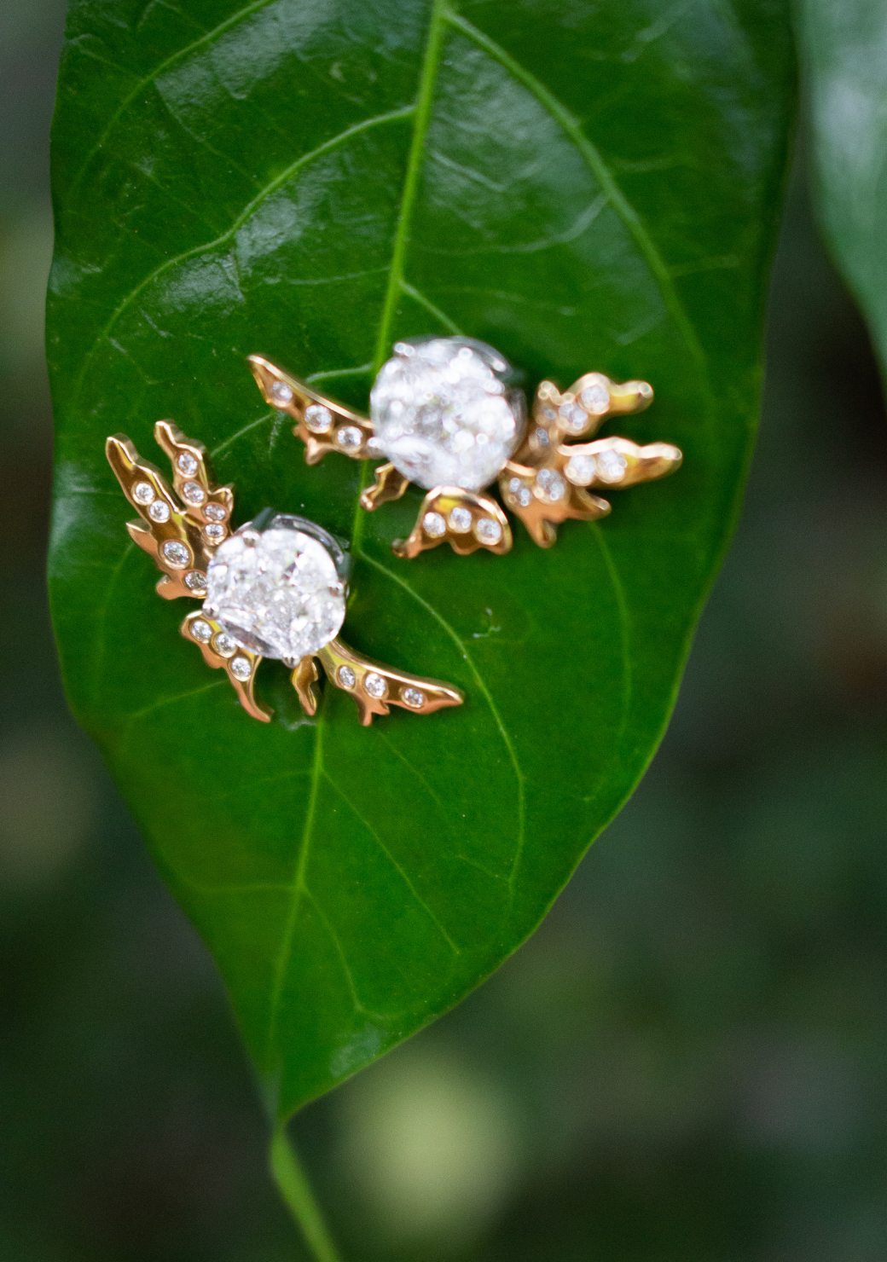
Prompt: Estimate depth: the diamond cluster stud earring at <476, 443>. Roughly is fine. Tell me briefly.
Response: The distance between the lens and the diamond cluster stud earring at <476, 443> is 3 inches.

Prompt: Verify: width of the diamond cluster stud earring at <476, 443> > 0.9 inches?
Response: no

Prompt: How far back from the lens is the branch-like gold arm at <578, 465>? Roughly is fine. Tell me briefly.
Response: The distance between the lens and the branch-like gold arm at <578, 465> is 3 inches.

